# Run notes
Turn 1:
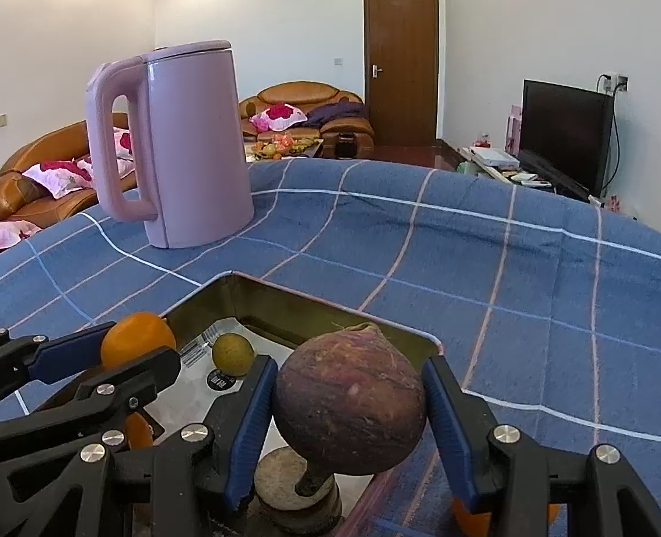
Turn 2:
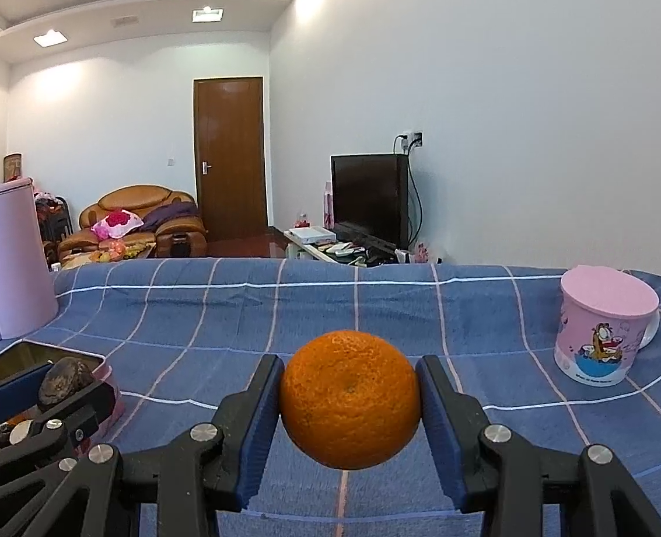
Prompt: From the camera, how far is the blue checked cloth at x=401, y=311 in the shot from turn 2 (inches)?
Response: Roughly 14 inches

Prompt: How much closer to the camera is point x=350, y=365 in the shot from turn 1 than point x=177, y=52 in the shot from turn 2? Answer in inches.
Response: 134 inches

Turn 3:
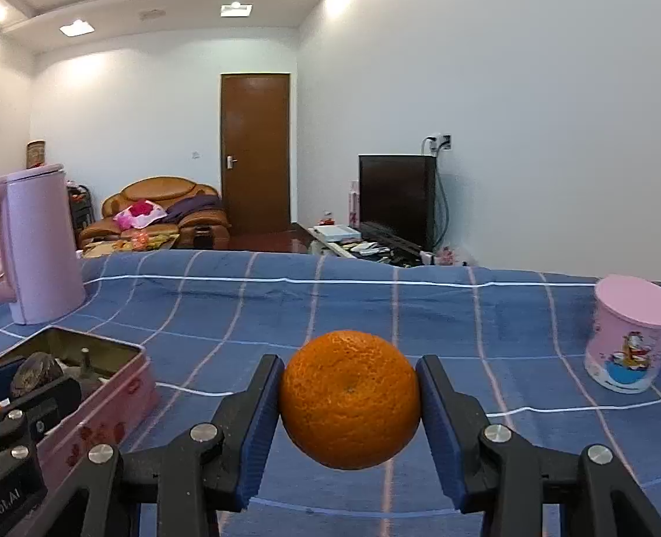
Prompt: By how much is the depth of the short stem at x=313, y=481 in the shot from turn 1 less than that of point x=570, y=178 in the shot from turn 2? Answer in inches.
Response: 31 inches

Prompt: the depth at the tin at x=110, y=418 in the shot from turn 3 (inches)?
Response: Roughly 8 inches

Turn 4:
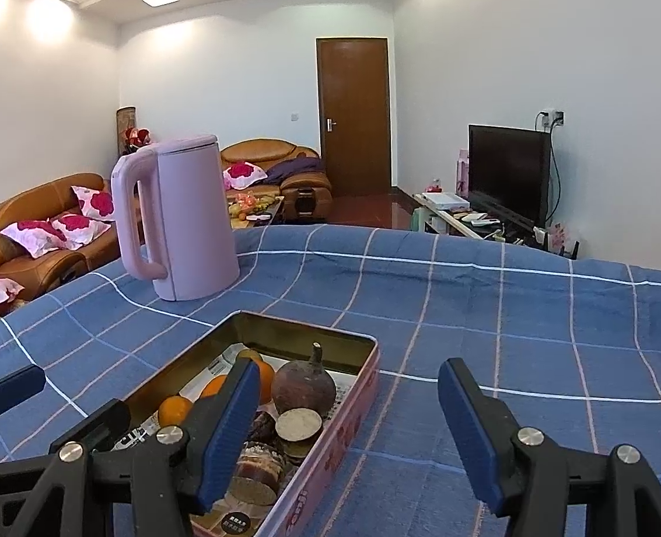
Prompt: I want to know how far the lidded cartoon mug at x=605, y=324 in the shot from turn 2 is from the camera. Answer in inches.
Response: Roughly 9 inches

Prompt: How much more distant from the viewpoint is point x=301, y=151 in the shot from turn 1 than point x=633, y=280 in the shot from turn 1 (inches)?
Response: Roughly 73 inches

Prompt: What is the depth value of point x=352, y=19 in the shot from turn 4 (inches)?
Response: Roughly 142 inches

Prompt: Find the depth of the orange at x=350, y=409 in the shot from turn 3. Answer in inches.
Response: Roughly 4 inches

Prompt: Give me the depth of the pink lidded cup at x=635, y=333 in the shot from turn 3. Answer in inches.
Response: Roughly 8 inches

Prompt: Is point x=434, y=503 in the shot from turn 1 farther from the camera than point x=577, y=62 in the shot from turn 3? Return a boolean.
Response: False

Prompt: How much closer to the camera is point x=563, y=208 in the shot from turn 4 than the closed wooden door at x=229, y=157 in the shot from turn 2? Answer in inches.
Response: 107 inches

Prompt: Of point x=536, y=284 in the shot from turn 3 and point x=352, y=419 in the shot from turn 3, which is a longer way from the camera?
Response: Point x=536, y=284 in the shot from turn 3

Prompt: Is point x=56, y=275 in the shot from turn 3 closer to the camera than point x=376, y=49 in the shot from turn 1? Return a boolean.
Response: True

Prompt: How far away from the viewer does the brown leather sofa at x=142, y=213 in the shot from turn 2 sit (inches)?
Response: Roughly 133 inches

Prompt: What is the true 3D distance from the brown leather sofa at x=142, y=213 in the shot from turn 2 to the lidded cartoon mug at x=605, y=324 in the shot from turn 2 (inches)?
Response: Roughly 154 inches

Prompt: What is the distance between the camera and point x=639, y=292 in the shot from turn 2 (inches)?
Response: Roughly 9 inches

